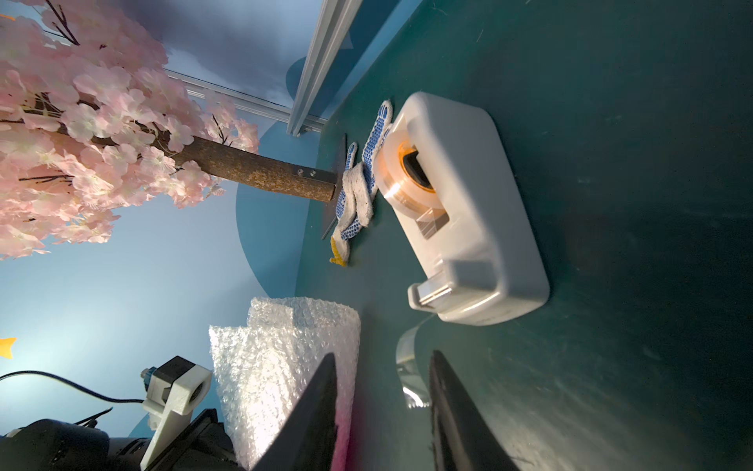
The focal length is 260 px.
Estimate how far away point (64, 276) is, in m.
0.65
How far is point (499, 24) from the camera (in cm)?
16.9
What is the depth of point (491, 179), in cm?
12.9
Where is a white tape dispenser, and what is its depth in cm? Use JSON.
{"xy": [445, 182], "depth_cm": 12.5}
